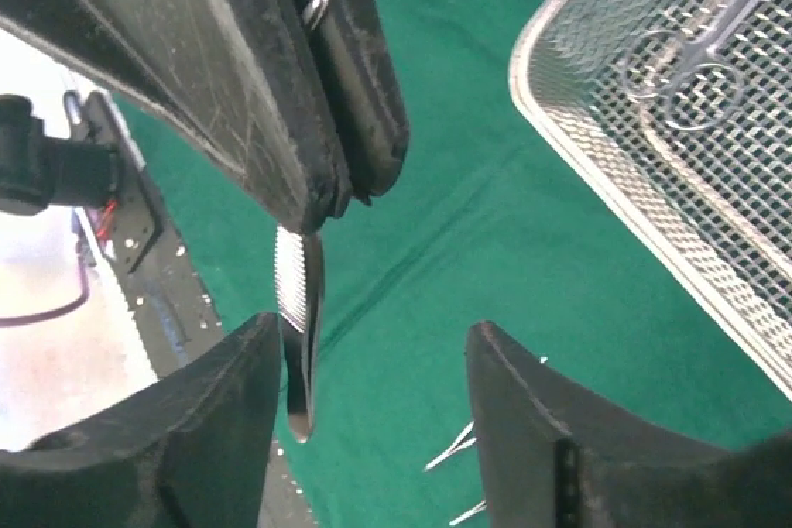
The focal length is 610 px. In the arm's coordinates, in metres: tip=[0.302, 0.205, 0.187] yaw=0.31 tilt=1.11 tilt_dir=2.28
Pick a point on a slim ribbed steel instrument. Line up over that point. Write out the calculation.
Slim ribbed steel instrument: at (298, 322)
Where the gripper would land: (606, 326)
Gap right in the picture ≈ 0.016 m (as if seen from straight overhead; perspective puts the point's pixel left of the landing spot)
Gap up in the picture ≈ 0.002 m
Picture right, in the arm's axes = (cos(yaw), sin(yaw)) = (cos(0.31), sin(0.31)) = (0.952, 0.305)
Picture up, in the arm's axes = (-sin(yaw), cos(yaw)) = (-0.305, 0.952)
Move = gap right × picture right + gap up × picture up = 0.016 × (0.952, 0.305) + 0.002 × (-0.305, 0.952) = (0.015, 0.007) m
Target = tip + move = (0.302, 0.205) + (0.015, 0.007) = (0.317, 0.212) m
Distance to move = √(0.015² + 0.007²) = 0.017 m
Lined up before the move (within 0.02 m)? 0.017 < 0.02, so yes
